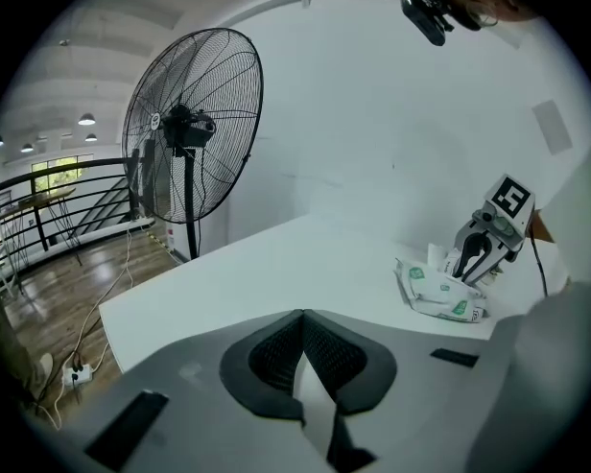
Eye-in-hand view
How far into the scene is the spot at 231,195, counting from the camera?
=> Approximately 70.4 centimetres.
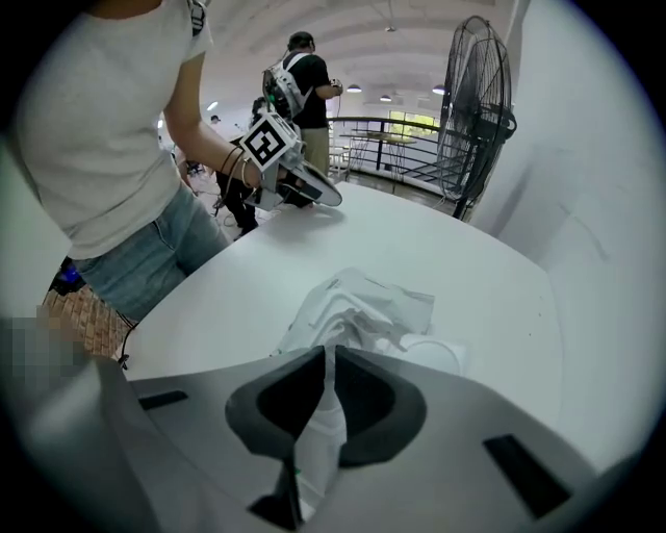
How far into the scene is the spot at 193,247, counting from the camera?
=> Approximately 27.8 centimetres.
